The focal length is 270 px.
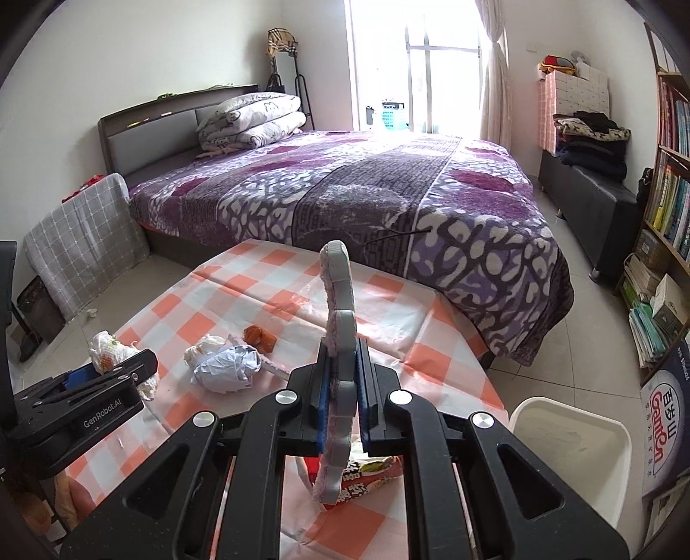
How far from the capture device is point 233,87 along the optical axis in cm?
166.5

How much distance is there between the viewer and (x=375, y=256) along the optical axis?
0.50 meters

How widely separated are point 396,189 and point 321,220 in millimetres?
181

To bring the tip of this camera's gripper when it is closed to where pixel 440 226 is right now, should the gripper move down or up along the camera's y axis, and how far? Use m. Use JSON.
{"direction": "up", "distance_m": 0.133}

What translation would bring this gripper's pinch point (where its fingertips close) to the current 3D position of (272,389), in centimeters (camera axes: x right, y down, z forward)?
(-9.0, 9.4, 16.7)

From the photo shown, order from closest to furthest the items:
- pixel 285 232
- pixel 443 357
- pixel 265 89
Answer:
pixel 443 357 → pixel 285 232 → pixel 265 89

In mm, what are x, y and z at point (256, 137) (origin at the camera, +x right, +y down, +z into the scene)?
(-562, -911, 1437)

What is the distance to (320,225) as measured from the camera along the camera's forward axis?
537mm

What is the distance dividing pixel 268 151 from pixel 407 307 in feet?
4.25

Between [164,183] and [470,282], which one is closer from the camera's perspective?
[470,282]

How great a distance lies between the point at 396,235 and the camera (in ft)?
1.54

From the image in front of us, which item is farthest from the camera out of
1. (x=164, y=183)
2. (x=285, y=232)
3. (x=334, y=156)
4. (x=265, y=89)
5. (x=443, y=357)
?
(x=265, y=89)

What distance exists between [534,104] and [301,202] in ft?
7.43

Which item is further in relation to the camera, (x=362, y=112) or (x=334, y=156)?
(x=362, y=112)

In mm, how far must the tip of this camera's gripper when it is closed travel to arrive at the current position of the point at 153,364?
142

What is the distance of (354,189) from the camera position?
56.5 centimetres

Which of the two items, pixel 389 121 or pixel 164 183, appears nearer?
pixel 164 183

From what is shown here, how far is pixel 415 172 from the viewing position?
65.6 cm

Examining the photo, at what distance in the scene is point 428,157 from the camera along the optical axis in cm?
82.6

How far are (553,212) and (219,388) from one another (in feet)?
6.46

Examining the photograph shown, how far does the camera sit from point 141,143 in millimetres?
1158

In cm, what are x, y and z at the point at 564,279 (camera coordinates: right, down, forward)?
(41.6, -0.3, 37.9)

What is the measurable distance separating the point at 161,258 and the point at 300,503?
1368 millimetres

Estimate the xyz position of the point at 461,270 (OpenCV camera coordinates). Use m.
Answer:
(0.199, -0.018, 0.426)

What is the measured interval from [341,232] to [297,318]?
0.21 metres

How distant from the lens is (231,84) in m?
1.68

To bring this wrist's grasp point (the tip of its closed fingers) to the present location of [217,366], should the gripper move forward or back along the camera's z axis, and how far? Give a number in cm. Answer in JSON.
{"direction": "forward", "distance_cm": 14.3}
